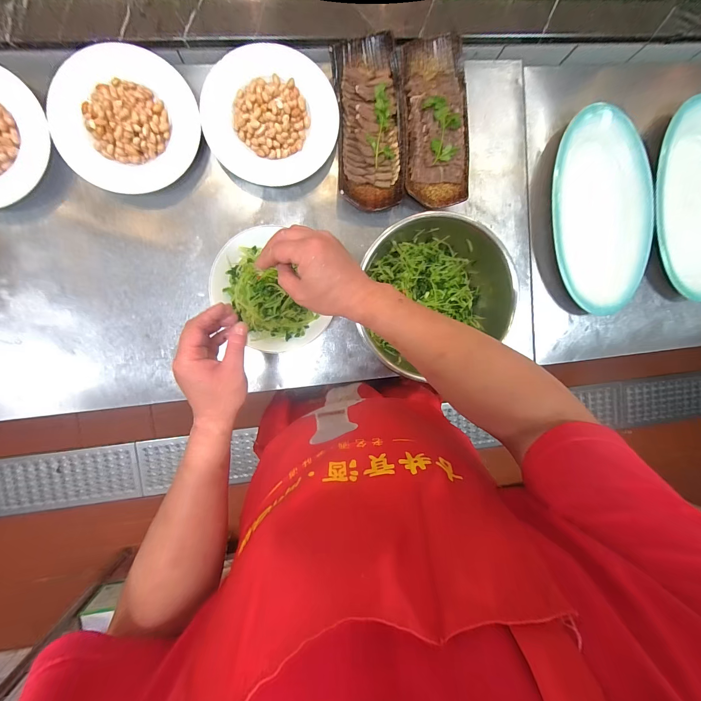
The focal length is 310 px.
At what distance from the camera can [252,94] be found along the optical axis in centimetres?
53.5

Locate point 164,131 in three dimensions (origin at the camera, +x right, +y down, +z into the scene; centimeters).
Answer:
(-32.3, -38.0, 53.9)

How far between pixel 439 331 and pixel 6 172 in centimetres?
75.2

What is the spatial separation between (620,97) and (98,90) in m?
1.55

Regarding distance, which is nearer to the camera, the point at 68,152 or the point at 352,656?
the point at 352,656

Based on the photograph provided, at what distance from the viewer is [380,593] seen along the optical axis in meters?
0.17

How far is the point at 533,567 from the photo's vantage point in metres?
0.19

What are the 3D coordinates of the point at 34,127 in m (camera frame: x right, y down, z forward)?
(-0.526, -0.370, 0.517)

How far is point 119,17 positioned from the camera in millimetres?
518

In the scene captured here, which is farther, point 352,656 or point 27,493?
point 27,493

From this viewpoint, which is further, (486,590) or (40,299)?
(40,299)

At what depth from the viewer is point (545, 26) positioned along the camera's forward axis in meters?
0.60

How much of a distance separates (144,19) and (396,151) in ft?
1.55

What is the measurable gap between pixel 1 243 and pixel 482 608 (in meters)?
0.86

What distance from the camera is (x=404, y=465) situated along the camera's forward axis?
0.29 meters

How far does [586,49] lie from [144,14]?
842 mm

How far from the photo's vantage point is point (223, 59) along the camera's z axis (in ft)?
1.76

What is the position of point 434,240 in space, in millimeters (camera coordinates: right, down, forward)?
(157, -205, 580)

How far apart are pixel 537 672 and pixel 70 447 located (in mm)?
1793

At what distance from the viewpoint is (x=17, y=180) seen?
1.724ft

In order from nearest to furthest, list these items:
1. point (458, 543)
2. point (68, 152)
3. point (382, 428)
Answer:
point (458, 543), point (382, 428), point (68, 152)

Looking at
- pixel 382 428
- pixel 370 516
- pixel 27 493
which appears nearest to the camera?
pixel 370 516

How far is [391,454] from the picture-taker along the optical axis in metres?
0.31
